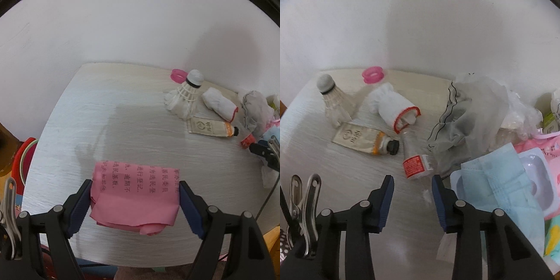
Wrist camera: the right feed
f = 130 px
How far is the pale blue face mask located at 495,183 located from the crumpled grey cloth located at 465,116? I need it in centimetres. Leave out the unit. 7.5
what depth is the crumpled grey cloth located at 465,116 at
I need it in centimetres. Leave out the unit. 13.5
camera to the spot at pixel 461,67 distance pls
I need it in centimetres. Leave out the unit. 20.0
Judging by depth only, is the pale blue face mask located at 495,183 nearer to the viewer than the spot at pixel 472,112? yes
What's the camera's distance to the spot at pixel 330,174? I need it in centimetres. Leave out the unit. 14.0
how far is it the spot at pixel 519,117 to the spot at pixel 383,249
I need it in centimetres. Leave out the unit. 24.5
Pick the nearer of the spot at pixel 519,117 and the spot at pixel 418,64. spot at pixel 519,117
